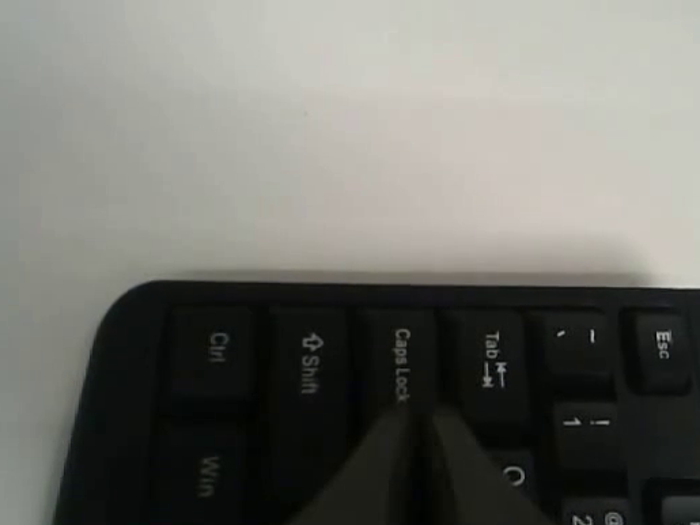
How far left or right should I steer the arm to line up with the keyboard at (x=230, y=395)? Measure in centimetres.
3.7 centimetres to the left.
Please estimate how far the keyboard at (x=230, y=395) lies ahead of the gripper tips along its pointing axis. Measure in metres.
0.016 metres.
